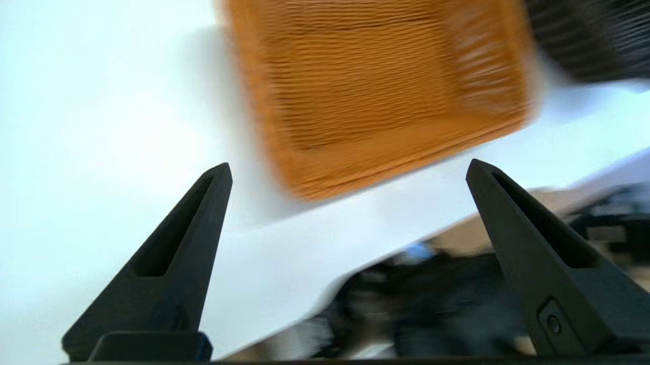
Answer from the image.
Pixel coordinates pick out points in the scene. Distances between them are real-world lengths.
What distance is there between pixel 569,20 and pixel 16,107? roughly 609 mm
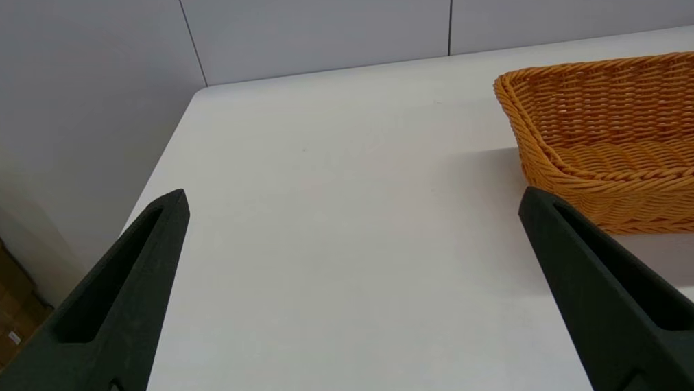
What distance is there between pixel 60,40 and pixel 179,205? roughly 757 mm
